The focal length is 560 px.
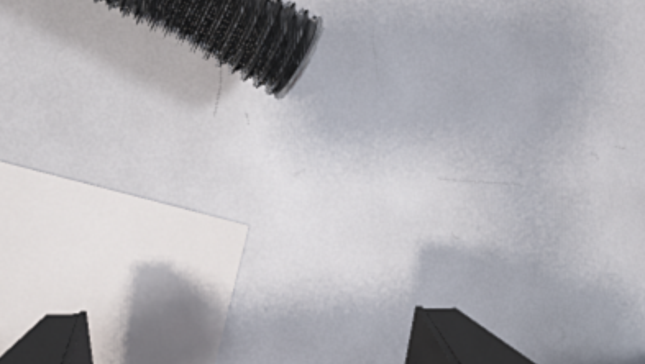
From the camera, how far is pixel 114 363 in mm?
123

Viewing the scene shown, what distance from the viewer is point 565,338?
0.576ft

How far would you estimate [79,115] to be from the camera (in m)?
0.124

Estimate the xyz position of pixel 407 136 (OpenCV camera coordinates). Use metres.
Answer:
(0.021, -0.011, 0.159)

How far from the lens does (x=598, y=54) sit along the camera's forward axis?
18.5cm

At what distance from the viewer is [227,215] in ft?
0.450

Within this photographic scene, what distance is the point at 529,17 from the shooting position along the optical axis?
17.6cm

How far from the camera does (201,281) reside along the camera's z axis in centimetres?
13.2

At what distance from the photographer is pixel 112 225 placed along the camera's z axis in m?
0.125

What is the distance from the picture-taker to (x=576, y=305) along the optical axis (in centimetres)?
17.8
